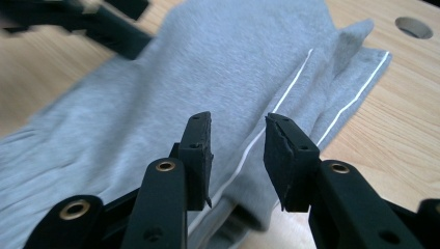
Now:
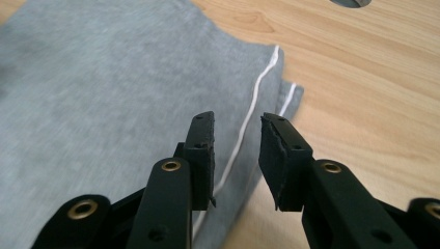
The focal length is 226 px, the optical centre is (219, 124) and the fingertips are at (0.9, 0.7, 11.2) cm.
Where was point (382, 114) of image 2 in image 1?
[437, 104]
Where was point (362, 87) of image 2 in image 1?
[423, 86]
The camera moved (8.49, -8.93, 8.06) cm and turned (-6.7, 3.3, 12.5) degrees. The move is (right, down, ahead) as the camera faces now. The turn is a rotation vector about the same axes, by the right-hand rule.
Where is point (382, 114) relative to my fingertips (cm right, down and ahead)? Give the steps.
Match in image 1: (437, 104)
Lens distortion: small
Corrected for the turn = (437, 104) rotated by (6.7, -3.3, -12.5) degrees = (407, 34)
Parallax in y = 34 − 114 = -80 px
Pixels from centre = 34 − 124 = -90 px
Depth = (focal length × move down − pixels from centre × move ahead) / parallax = (226 × (-8.93) − (-90) × 8.06) / (-80) = (-2018.18 − (-725.4)) / (-80) = -1292.78 / (-80) = 16.2 cm
Right of the camera = (x − centre x) × depth / focal length = (382 − 219) × 16.2 / 226 = 11.7 cm
Down from the camera = (y − centre y) × depth / focal length = (114 − 124) × 16.2 / 226 = -0.7 cm
Offset = (right, down, depth) − fingertips = (11.7, -0.7, 16.2) − (0.9, 0.7, 11.2) = (10.8, -1.4, 5.0) cm
Would the fingertips close on that exact spot? no
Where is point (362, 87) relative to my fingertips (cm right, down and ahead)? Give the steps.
Match in image 1: (423, 86)
Lens distortion: small
Corrected for the turn = (423, 86) rotated by (6.7, -3.3, -12.5) degrees = (392, 19)
Parallax in y = 19 − 87 = -68 px
Pixels from centre = 19 − 124 = -105 px
Depth = (focal length × move down − pixels from centre × move ahead) / parallax = (226 × (-8.93) − (-105) × 8.06) / (-68) = (-2018.18 − (-846.3)) / (-68) = -1171.88 / (-68) = 17.2 cm
Right of the camera = (x − centre x) × depth / focal length = (362 − 219) × 17.2 / 226 = 10.9 cm
Down from the camera = (y − centre y) × depth / focal length = (87 − 124) × 17.2 / 226 = -2.8 cm
Offset = (right, down, depth) − fingertips = (10.9, -2.8, 17.2) − (0.9, 0.7, 11.2) = (10.0, -3.5, 6.0) cm
Would the fingertips close on that exact spot? no
